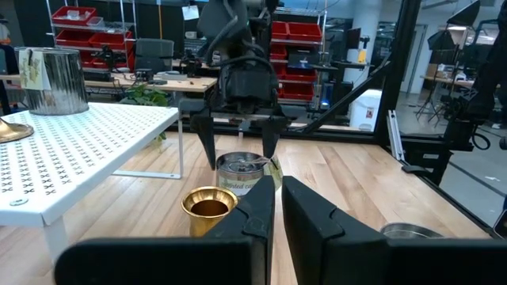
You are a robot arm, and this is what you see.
camera depth of the gold holder at x=14, y=131 (inches) = 11.3
the gold holder at x=14, y=131 lateral offset (inches; positive means right) = -11.2
